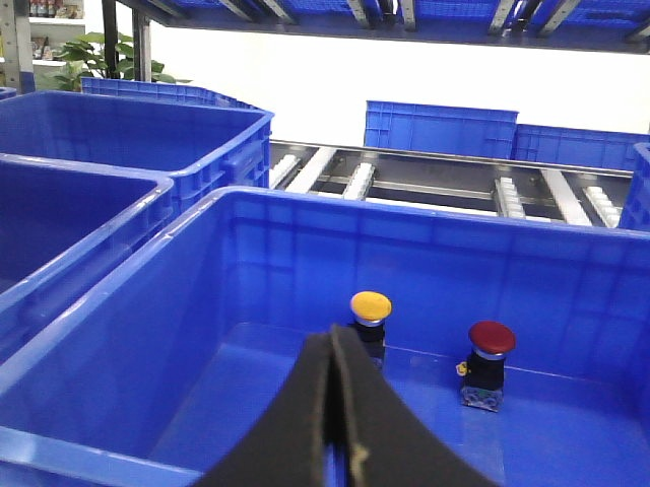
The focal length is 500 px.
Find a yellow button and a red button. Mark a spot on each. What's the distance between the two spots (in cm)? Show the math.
Yellow button: pixel (369, 304), depth ≈ 44.3 cm
Red button: pixel (493, 337), depth ≈ 41.0 cm
Gap in the image plane ≈ 10.1 cm
Depth gap = 44.3 - 41.0 = 3.3 cm
Distance = √(gap in the image plane² + depth gap²) = √(10.1² + 3.3²) = 10.6 cm
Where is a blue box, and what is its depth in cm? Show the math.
Pixel: (396, 126)
Edges: (365, 122), (513, 135)
Span in the image = √((513 - 365)² + (135 - 122)²) = 149 px
Actual span ≈ 35.4 cm
Depth = focal length · actual span / span in the image = 500 · 35.4 / 149 = 118.8 cm
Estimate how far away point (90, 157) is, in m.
0.839
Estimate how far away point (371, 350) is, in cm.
45.3
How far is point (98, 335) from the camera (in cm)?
29.9
